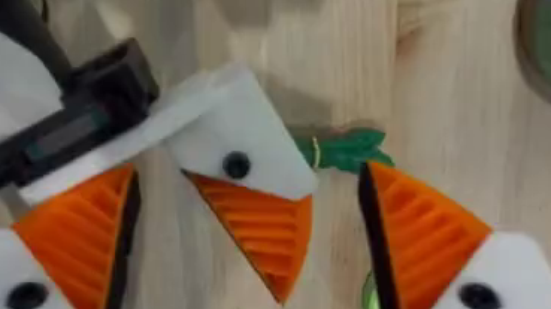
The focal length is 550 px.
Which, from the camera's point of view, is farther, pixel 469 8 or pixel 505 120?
pixel 505 120

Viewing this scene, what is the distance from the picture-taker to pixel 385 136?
0.400m

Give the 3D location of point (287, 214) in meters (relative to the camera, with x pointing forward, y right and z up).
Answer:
(0.211, 0.004, -0.023)

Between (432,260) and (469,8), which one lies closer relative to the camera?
(432,260)

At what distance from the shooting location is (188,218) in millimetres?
393

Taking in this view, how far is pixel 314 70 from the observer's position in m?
0.377

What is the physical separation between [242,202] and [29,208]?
8.83 inches

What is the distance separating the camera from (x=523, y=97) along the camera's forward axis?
41.3cm

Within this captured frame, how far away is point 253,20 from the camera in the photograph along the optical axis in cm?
35.9

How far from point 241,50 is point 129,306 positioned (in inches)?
8.19

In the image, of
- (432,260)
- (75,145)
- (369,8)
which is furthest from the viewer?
(369,8)

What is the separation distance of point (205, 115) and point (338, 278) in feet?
0.910

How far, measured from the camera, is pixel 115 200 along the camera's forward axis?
0.153 metres

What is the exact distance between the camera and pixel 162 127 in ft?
0.573

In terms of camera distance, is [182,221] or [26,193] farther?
[182,221]

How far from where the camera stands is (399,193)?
0.163 metres

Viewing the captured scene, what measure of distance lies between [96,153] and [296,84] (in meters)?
0.221

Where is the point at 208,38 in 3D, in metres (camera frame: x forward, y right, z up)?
(0.357, -0.045, 0.077)

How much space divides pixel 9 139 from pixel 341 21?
255 millimetres

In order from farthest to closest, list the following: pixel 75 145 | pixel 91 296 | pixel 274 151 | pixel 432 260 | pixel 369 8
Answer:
pixel 369 8 → pixel 274 151 → pixel 75 145 → pixel 432 260 → pixel 91 296

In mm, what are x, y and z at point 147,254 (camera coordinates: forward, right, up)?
(395, -94, -73)

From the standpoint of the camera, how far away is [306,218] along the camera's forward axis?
0.213 metres

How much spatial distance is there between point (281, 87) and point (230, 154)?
0.189 meters
